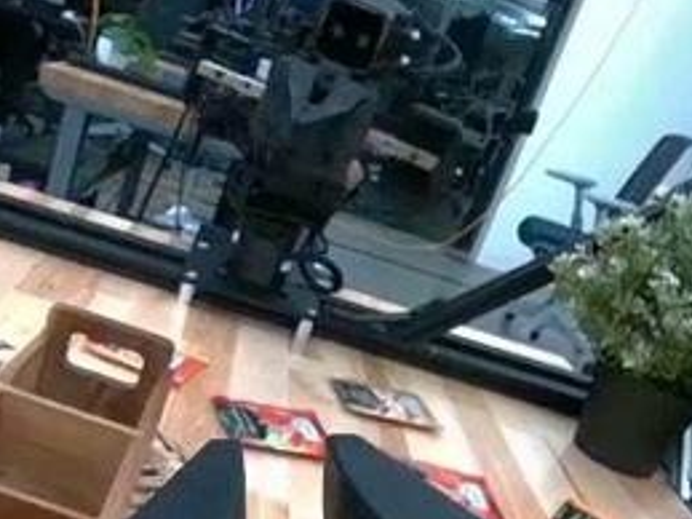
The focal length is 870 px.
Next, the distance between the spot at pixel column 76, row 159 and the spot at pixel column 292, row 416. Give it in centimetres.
168.2 cm
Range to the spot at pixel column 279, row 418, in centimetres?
57.4 cm
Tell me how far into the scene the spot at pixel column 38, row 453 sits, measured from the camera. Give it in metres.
0.381 m
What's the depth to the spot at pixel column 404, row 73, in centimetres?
59.5 cm
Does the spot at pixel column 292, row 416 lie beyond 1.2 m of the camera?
no
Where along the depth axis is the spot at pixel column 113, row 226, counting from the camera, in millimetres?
846 mm
